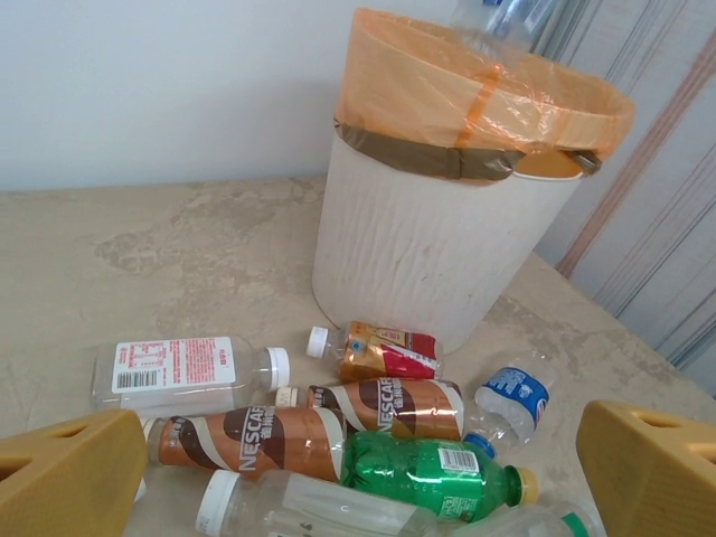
If someone slid the green bottle at (443, 476) farther out on the gripper's same side, would it move right or left as seen by the camera?
Options: right | left
right
Taking the gripper as zero, is the green bottle at (443, 476)'s sideways error toward the camera's right or left?
Options: left | right
right
